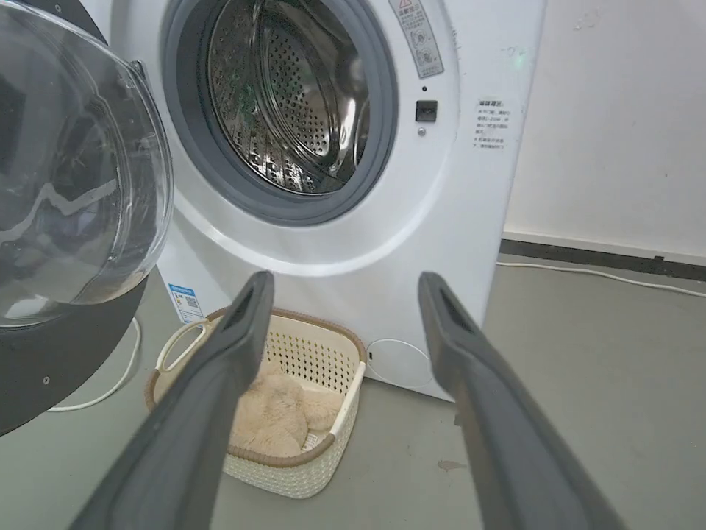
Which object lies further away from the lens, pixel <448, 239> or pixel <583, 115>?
pixel <583, 115>

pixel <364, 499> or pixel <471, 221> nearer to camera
pixel <471, 221>

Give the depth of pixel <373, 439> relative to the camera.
0.596 m

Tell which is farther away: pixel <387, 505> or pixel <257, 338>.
pixel <387, 505>

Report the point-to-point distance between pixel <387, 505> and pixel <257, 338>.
0.539 m

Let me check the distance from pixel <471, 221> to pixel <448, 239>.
0.035 m

